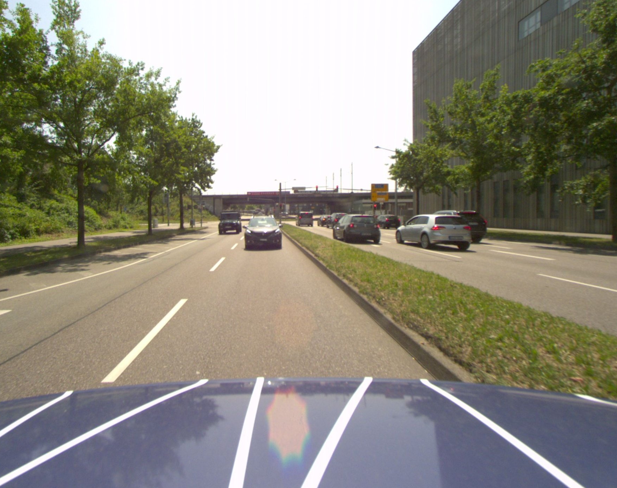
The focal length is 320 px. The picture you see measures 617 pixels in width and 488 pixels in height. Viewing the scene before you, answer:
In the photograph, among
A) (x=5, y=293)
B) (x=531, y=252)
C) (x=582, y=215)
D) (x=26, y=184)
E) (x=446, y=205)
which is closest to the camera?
(x=5, y=293)

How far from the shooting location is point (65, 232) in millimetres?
21269

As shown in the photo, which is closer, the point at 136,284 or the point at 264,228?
the point at 136,284

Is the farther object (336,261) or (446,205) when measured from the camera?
(446,205)

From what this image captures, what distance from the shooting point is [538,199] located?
3089cm

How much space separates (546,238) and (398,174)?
15.0 metres

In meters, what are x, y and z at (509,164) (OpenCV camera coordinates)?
(12.85, -5.33, 22.91)

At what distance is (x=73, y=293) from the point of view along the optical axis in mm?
6686

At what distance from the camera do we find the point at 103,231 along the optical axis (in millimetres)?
26652

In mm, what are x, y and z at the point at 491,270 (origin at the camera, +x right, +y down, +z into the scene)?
(4828, 669, 9680)

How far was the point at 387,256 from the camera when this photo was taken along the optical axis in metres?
12.3

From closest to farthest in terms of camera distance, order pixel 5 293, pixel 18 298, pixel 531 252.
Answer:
pixel 18 298 < pixel 5 293 < pixel 531 252

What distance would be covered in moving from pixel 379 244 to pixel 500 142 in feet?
33.4

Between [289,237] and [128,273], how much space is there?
11.9 m

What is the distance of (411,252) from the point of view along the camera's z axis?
13928mm

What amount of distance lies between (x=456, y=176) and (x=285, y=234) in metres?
16.9

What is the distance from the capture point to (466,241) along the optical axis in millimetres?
13406

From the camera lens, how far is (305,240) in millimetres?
16500

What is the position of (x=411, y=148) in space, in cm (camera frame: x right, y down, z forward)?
(991, -963, 3318)

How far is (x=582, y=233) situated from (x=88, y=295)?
32481 millimetres

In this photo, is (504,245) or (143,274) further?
(504,245)

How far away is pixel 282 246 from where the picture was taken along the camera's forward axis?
54.1 feet

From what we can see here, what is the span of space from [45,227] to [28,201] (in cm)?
533
